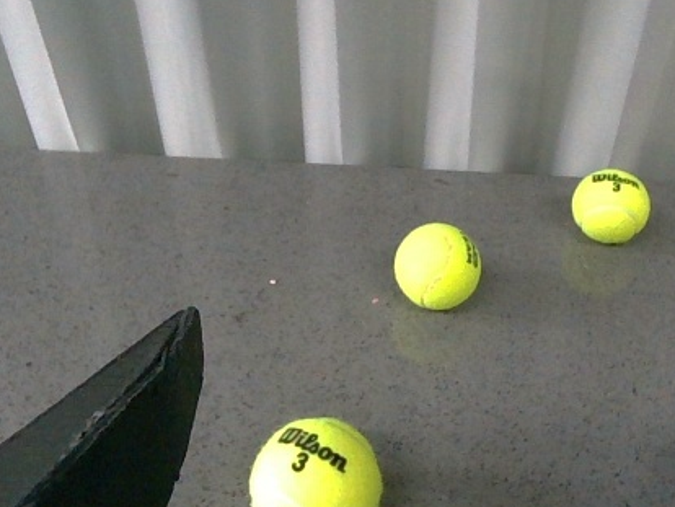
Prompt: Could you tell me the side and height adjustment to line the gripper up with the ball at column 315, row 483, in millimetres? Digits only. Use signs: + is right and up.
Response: (-52, -206)

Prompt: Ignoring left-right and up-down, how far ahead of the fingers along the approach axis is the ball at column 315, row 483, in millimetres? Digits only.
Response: 126

